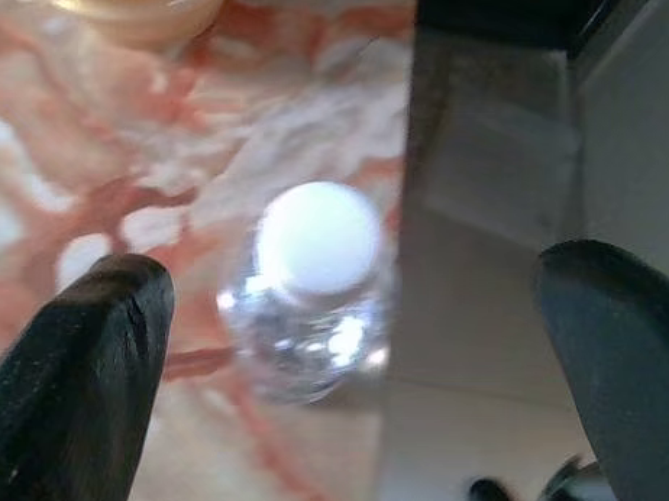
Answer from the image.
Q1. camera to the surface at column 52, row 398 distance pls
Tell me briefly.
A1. Approximately 6.0 cm.

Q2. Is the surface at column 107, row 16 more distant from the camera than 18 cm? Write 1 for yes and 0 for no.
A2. 1

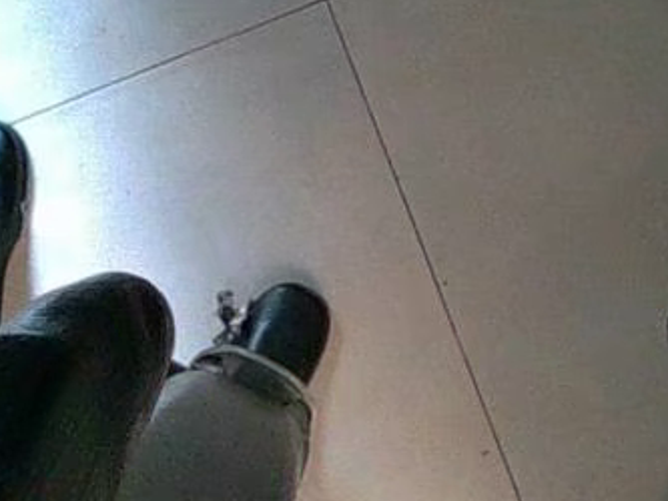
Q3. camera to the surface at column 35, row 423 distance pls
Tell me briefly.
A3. Approximately 6.8 cm.

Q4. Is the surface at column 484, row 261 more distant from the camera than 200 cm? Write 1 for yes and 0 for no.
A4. 0

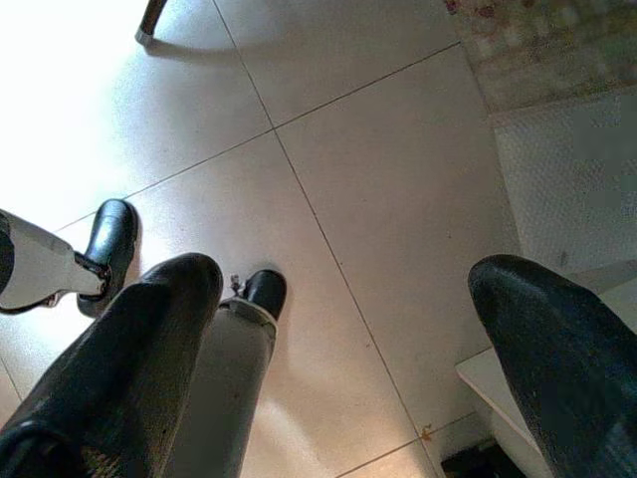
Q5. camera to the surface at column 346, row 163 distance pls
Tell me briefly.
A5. Approximately 64.2 cm.

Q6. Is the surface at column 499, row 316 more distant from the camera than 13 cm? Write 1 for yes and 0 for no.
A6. 0

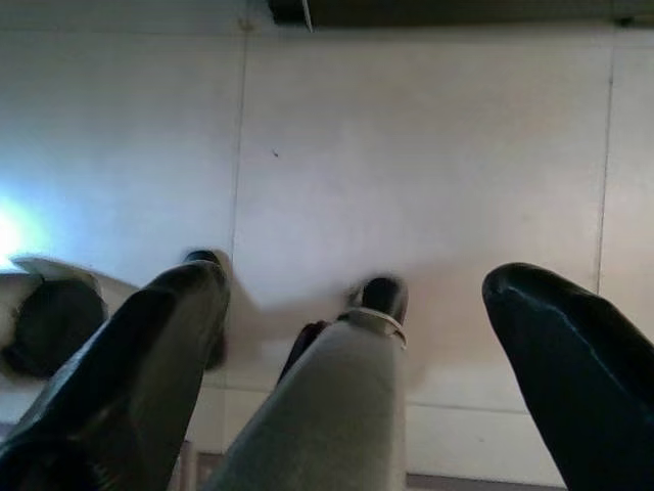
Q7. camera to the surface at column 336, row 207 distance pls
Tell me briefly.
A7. Approximately 63.8 cm.

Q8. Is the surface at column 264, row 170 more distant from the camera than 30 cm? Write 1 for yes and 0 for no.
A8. 1

